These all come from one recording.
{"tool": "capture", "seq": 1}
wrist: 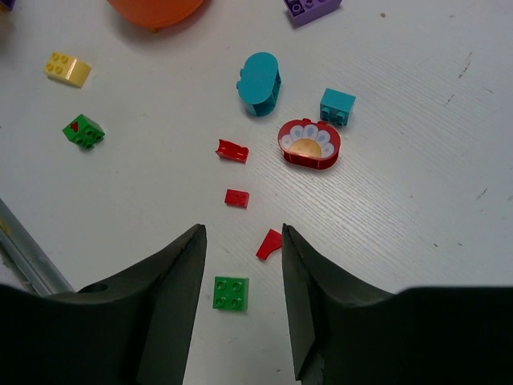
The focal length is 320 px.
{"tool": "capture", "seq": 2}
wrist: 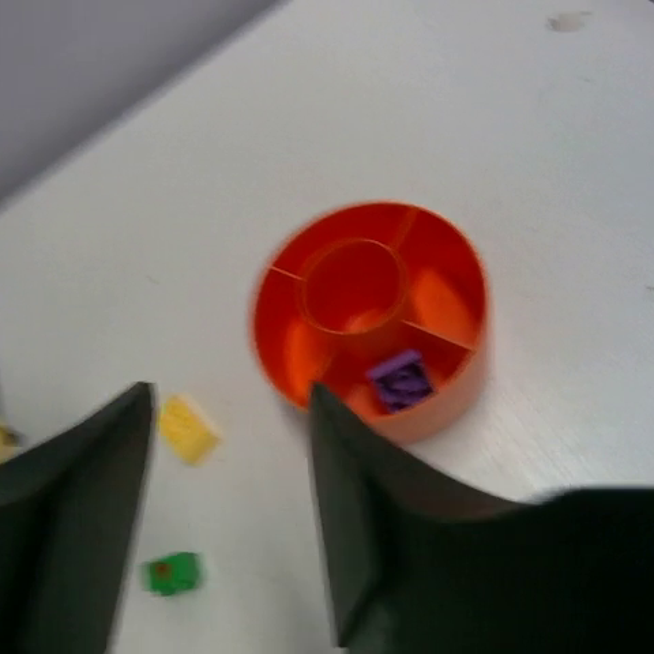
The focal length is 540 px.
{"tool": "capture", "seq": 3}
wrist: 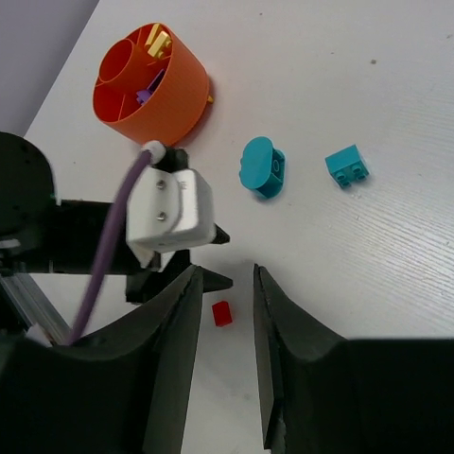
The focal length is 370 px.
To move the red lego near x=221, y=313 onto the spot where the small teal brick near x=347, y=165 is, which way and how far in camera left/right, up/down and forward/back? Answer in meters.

0.122 m to the right, 0.151 m up, 0.056 m back.

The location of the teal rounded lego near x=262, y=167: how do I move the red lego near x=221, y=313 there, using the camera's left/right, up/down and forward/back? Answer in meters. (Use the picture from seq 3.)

0.044 m to the right, 0.158 m up, 0.003 m back.

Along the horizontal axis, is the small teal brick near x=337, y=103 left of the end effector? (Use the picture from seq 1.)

Nope.

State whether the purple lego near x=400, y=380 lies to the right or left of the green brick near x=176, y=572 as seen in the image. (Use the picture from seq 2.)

Right.

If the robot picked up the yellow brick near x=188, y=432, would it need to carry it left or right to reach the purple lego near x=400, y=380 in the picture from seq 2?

Right.

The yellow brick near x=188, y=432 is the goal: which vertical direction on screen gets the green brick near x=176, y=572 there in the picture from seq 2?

Up.

